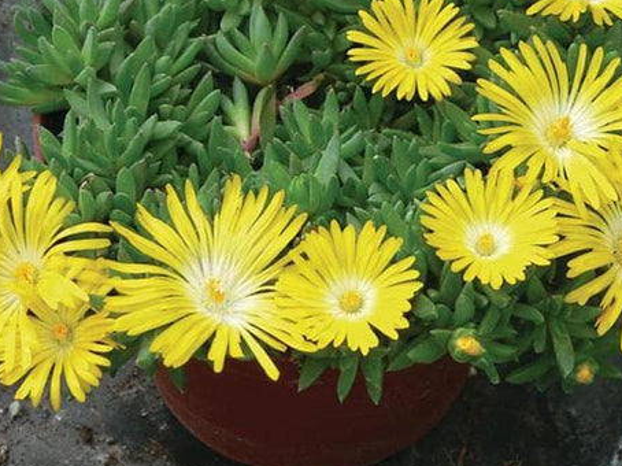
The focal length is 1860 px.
For a 39 mm opening, is the yellow daisy-like flower @ (208, 277) narrow enough? (Y/N)
N

check: width of the white flower center @ (562, 128) < 10 mm? (Y/N)
N

distance from camera to the terracotta pot @ (307, 413)? [mm] Digits only.
797

Find the distance between the white flower center @ (562, 128) and the camera. [mm] Digits only.
731

